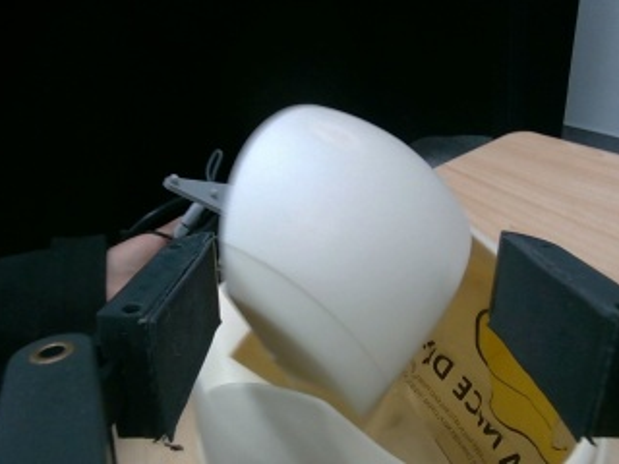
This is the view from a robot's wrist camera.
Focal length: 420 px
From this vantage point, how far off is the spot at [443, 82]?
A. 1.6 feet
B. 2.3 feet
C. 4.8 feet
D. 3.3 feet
C. 4.8 feet
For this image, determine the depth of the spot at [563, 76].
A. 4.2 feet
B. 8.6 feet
A. 4.2 feet
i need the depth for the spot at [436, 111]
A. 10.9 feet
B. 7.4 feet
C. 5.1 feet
C. 5.1 feet
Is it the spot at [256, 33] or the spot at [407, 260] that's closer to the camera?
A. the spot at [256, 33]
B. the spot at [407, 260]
B. the spot at [407, 260]
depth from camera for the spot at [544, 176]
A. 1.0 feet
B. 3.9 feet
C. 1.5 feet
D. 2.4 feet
C. 1.5 feet
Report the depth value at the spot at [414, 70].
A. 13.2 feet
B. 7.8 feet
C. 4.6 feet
C. 4.6 feet
